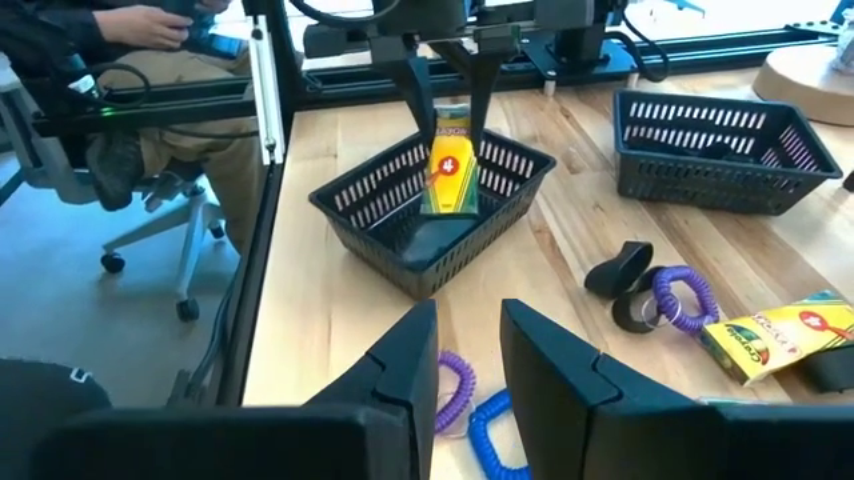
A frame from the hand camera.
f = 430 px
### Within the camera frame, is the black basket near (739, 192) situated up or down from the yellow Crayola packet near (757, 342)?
Up

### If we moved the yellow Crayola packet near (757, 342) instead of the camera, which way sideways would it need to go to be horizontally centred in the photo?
Left

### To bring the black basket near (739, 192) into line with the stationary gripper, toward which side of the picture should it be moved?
Left

